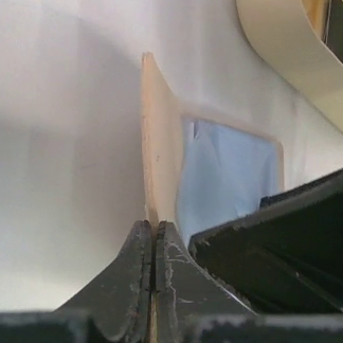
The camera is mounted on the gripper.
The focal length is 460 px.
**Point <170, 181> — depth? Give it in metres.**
From the viewpoint of this photo, point <170, 181> is 0.188 metres away.

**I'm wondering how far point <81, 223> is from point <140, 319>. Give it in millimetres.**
The actual distance between point <140, 319> and point <81, 223> is close to 117 millimetres.

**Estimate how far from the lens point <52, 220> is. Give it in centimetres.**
Seen from the camera, point <52, 220> lies at a depth of 17.7 centimetres.

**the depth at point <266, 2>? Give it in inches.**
The range from the camera to point <266, 2> is 9.4 inches.

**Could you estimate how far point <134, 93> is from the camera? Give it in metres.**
From where the picture was taken, point <134, 93> is about 0.210 metres away.

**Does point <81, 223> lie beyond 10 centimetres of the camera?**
yes

